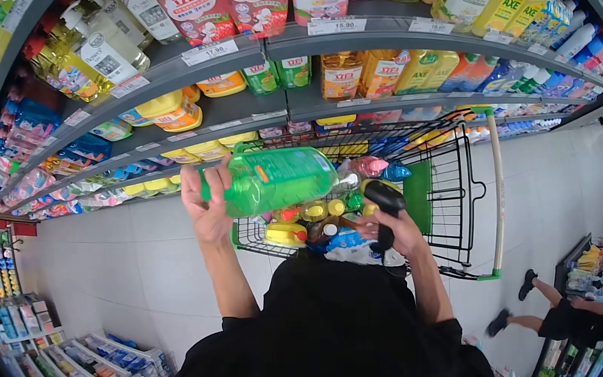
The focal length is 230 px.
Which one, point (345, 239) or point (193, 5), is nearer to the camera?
point (193, 5)

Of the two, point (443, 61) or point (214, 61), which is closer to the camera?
point (214, 61)

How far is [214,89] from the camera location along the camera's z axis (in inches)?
24.53

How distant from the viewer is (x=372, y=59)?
467 millimetres

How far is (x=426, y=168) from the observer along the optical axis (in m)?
0.731

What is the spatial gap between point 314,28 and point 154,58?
1.324ft

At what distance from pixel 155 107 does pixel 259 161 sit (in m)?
0.409

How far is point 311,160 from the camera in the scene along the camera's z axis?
405 millimetres

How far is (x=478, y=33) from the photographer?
0.991 feet

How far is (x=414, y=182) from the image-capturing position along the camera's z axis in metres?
0.785

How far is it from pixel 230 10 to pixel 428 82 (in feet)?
1.870

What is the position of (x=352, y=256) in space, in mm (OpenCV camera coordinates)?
(157, 212, 688)

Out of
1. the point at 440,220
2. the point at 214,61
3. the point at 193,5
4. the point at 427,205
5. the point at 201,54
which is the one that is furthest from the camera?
the point at 440,220

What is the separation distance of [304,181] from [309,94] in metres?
0.410

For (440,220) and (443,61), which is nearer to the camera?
(443,61)

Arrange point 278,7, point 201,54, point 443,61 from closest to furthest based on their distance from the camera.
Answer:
point 278,7 → point 201,54 → point 443,61

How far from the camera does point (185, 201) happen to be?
11.94 inches

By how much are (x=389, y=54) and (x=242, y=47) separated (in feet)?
1.153

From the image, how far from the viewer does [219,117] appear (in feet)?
2.439

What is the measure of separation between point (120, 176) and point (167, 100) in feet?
2.756

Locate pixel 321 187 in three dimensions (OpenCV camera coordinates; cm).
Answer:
(4.0, -0.2, 45.1)

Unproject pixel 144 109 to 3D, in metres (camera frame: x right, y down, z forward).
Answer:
(-0.440, -0.210, 0.509)

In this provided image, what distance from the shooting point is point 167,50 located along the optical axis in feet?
1.362
